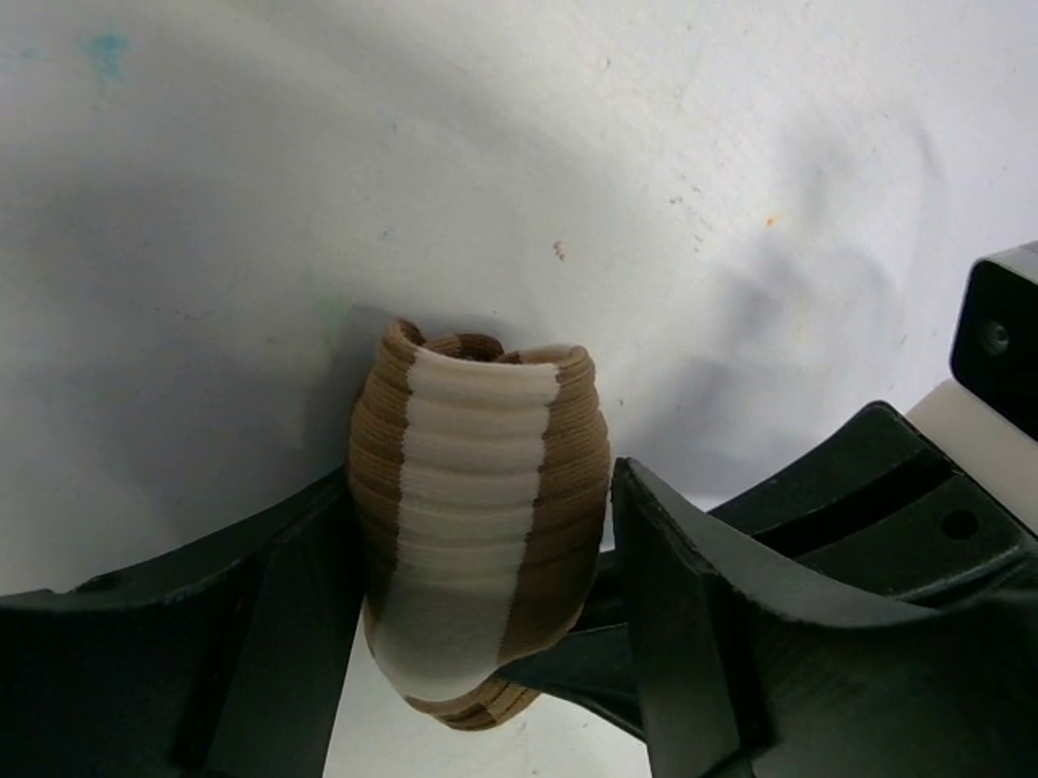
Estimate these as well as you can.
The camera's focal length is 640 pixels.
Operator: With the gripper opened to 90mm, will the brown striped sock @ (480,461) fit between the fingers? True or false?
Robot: true
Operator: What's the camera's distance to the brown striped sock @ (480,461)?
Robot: Roughly 12.2cm.
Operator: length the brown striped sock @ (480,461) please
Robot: Probably 8.9cm.
